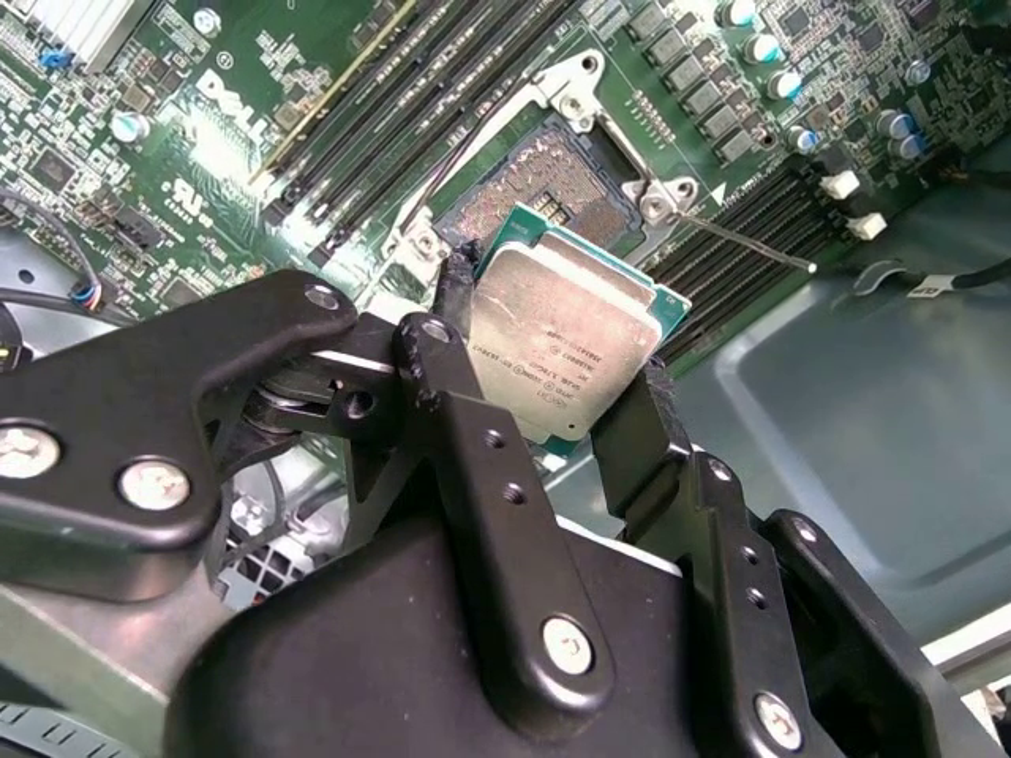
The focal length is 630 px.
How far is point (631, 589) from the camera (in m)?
0.084
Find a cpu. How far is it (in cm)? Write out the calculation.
Location: (569, 338)
Endpoints: (473, 289), (629, 382)
Size in the image = sqrt((629 - 473)^2 + (382 - 289)^2) = 182 px
True size ≈ 4.1 cm
Distance = focal length * true size / size in the image = 630 * 4.1 / 182 = 14.2 cm
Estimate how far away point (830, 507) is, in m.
0.178
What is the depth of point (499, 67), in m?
0.205
